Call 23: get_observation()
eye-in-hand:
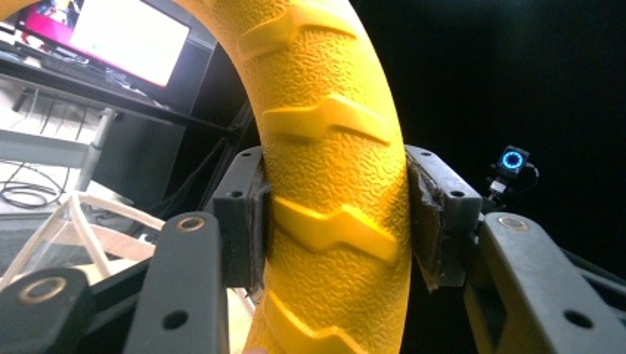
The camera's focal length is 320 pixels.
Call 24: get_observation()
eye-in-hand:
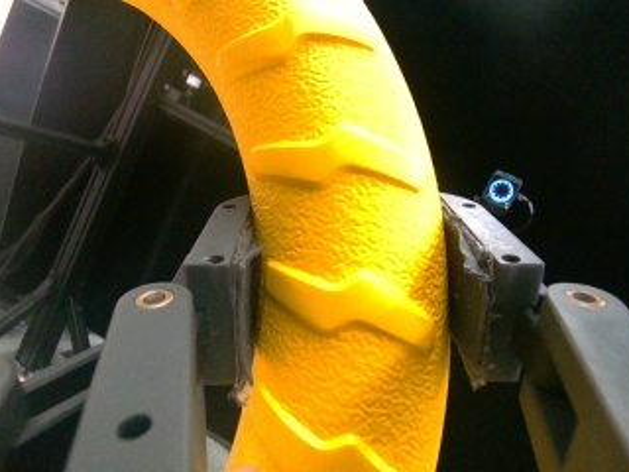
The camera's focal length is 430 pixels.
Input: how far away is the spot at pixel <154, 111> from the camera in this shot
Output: 137.6 centimeters
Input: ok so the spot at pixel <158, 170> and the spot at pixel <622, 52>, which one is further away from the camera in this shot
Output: the spot at pixel <158, 170>
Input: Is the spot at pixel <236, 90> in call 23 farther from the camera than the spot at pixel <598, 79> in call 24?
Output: yep
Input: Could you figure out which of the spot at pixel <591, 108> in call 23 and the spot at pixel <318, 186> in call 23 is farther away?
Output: the spot at pixel <591, 108> in call 23
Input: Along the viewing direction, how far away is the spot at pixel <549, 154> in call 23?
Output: 98.9 centimeters
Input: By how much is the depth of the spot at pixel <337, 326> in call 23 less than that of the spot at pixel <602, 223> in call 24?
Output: 86.1 centimeters
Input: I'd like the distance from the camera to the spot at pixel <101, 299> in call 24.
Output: 149.5 centimeters
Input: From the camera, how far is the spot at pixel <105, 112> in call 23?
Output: 167.6 centimeters
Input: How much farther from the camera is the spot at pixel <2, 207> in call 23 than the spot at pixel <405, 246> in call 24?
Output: 138.5 centimeters
